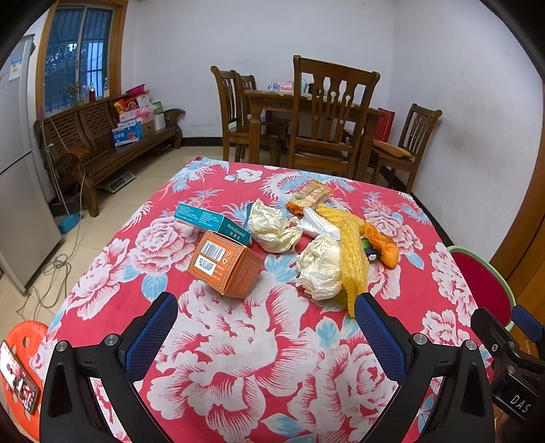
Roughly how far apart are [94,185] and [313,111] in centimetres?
156.1

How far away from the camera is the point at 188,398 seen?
120 millimetres

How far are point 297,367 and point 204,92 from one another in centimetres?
275.6

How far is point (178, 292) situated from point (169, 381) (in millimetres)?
98

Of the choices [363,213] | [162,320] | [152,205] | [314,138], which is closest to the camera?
[162,320]

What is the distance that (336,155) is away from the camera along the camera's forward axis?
1.072 meters

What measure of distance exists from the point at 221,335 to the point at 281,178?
354mm

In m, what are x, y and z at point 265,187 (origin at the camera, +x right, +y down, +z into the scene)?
(-0.004, -0.089, 0.405)

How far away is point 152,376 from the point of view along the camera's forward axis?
128 mm

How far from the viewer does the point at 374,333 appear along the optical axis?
8.0cm

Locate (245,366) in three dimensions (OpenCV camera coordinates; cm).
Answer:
(-1.9, 11.2, 15.0)

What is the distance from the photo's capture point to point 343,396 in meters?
0.129

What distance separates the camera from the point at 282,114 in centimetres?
215.2

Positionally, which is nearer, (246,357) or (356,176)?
(246,357)

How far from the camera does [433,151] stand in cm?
122.0

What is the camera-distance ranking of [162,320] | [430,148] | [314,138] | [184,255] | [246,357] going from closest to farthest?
1. [162,320]
2. [246,357]
3. [184,255]
4. [314,138]
5. [430,148]

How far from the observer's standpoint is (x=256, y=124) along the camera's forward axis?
44.78 inches

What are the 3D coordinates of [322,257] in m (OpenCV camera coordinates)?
(0.051, 0.023, 0.191)

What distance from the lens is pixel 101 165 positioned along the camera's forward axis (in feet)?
3.926

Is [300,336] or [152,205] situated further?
[152,205]

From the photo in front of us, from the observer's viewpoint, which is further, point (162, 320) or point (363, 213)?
point (363, 213)

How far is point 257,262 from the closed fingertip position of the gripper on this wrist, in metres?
0.069

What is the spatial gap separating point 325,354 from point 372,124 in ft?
4.303

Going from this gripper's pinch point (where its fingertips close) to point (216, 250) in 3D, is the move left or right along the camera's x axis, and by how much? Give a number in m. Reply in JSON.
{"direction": "left", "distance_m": 0.043}

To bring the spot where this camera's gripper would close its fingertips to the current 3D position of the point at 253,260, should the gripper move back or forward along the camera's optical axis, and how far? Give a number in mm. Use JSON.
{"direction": "forward", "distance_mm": 60}

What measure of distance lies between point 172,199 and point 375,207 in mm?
391

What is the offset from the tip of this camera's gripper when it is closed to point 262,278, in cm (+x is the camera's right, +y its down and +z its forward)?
(-0.6, 1.6, 9.9)
